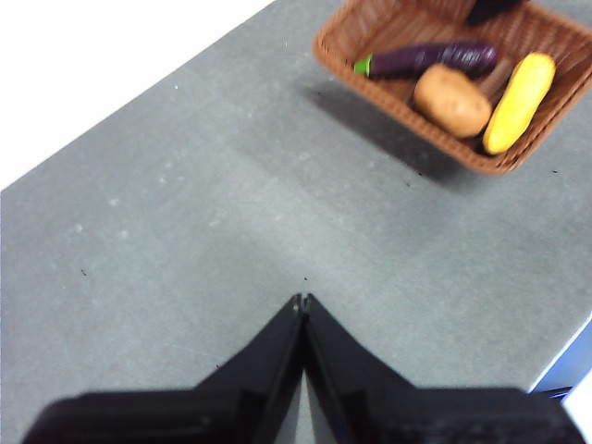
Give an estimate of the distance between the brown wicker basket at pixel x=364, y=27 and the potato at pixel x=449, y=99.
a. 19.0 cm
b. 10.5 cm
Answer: a. 19.0 cm
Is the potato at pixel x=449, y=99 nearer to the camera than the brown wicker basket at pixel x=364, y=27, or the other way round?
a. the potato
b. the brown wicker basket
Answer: a. the potato
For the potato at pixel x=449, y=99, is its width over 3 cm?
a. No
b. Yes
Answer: b. Yes
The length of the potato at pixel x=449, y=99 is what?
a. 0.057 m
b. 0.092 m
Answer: b. 0.092 m
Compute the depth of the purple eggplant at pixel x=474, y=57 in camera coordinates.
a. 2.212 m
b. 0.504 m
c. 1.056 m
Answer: b. 0.504 m
